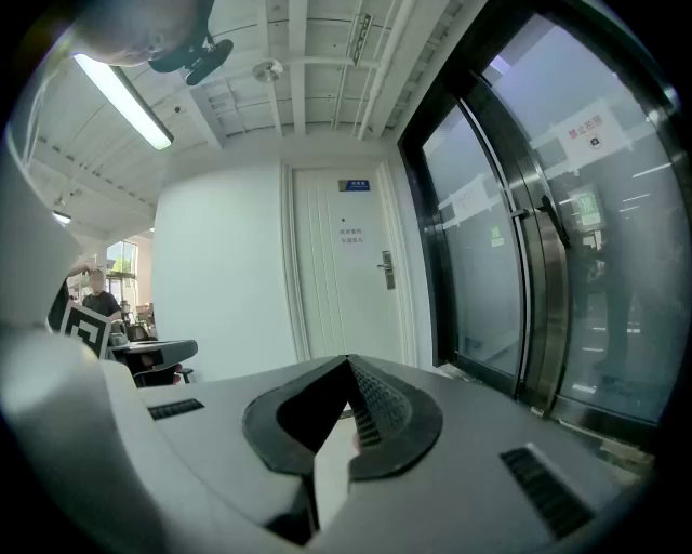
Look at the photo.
| the white door at <344, 269> depth (from camera) | 1.3 m |
| the spot at pixel <310, 157> depth (from camera) | 1.3 m |
| depth reading for the spot at pixel <490, 247> | 0.8 m |
| the spot at pixel <380, 188> camera distance | 1.4 m |
